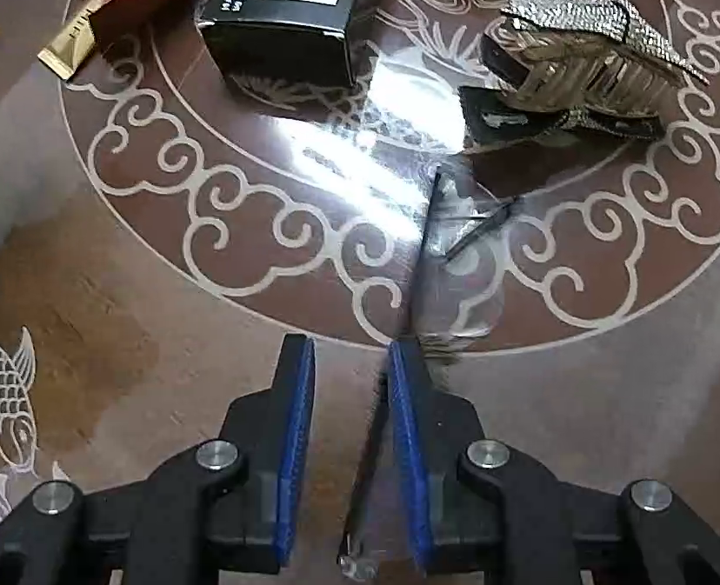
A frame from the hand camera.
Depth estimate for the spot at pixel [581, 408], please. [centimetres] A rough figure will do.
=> Roughly 16 cm.
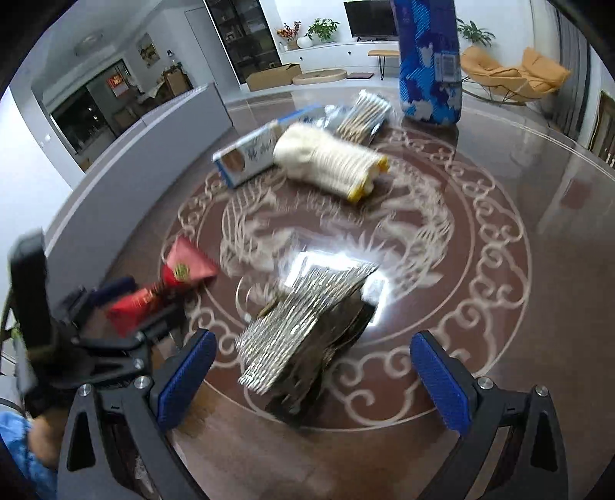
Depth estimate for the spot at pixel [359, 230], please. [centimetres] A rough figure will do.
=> Roughly 18 cm.
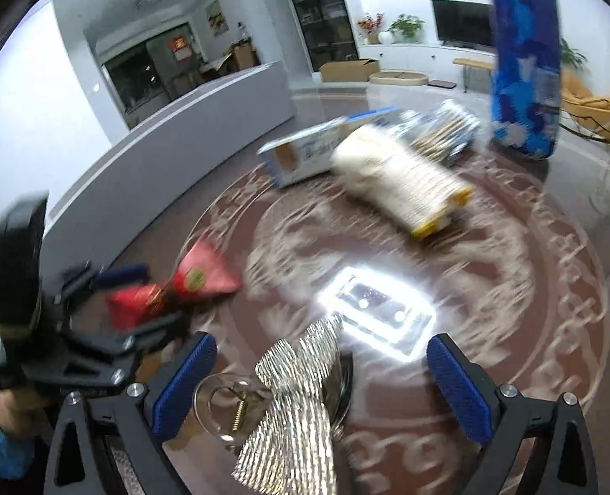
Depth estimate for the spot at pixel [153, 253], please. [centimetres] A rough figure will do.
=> Roughly 23 cm.
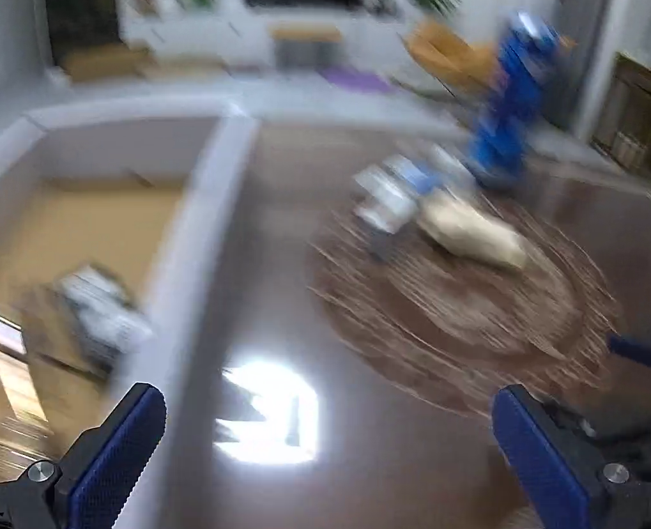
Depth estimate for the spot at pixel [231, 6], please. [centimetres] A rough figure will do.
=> Roughly 233 cm.
